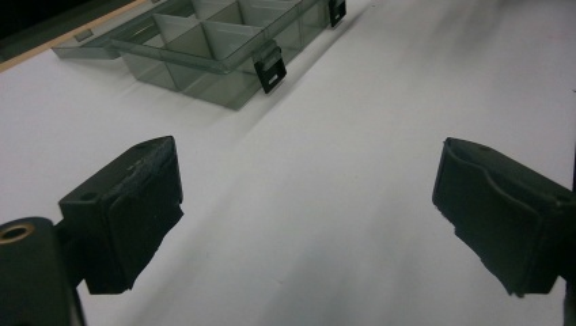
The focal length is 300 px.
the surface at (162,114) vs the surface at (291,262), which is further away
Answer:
The surface at (162,114).
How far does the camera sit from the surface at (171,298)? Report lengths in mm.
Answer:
130 mm.
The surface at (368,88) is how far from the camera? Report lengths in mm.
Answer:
218 mm.
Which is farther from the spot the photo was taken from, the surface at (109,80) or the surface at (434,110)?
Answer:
The surface at (109,80).
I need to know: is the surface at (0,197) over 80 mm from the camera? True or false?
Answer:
True.
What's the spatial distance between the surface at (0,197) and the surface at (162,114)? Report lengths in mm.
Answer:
114 mm.
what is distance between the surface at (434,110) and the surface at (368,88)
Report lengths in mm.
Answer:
49 mm.
